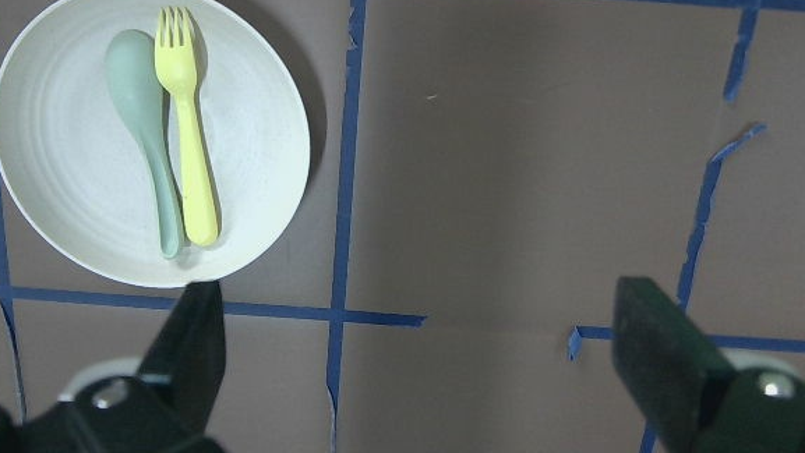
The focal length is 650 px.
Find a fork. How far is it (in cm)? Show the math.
Location: (173, 43)
Edges: (168, 7), (200, 244)
Size in pixels = √((200 − 168)² + (244 − 7)²) = 239 px
Real size ≈ 15.3 cm
Depth = focal length × real size ÷ size in pixels = 650 × 15.3 ÷ 239 = 41.6 cm
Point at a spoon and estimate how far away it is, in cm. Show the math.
Location: (133, 85)
Edges: (124, 32), (166, 256)
Size in pixels = √((166 − 124)² + (256 − 32)²) = 228 px
Real size ≈ 14.7 cm
Depth = focal length × real size ÷ size in pixels = 650 × 14.7 ÷ 228 = 41.9 cm
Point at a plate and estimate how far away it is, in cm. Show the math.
Location: (71, 165)
Edges: (34, 19), (265, 250)
Size in pixels = √((265 − 34)² + (250 − 19)²) = 327 px
Real size ≈ 19.8 cm
Depth = focal length × real size ÷ size in pixels = 650 × 19.8 ÷ 327 = 39.4 cm
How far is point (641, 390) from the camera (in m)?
0.130
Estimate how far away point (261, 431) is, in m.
0.491
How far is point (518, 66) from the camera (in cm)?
40.9
